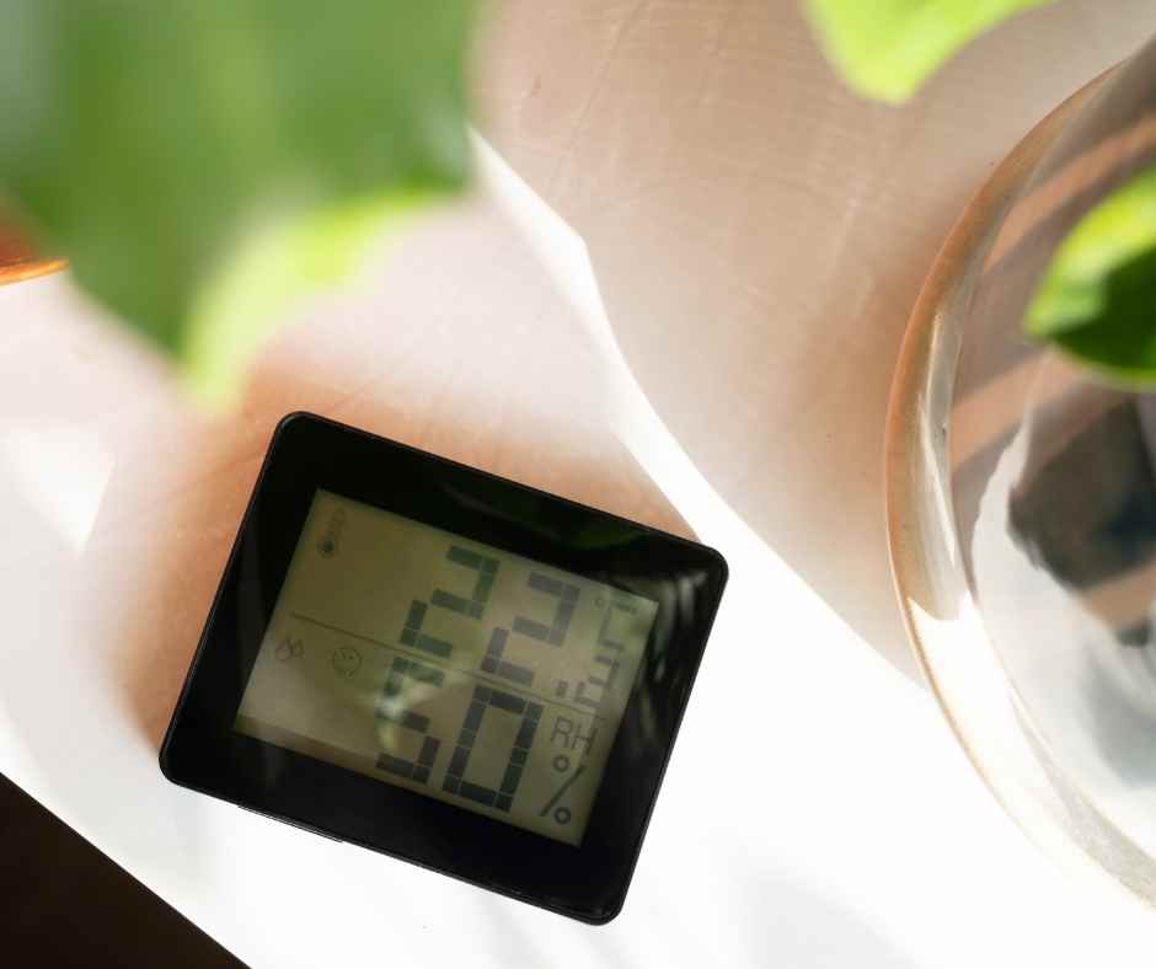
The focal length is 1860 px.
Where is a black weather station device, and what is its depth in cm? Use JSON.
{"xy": [445, 669], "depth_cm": 26.7}
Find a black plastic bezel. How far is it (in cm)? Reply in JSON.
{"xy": [396, 807], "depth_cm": 26.5}
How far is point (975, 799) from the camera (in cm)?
26.7
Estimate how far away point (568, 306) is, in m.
0.266
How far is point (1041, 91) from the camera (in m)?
0.257
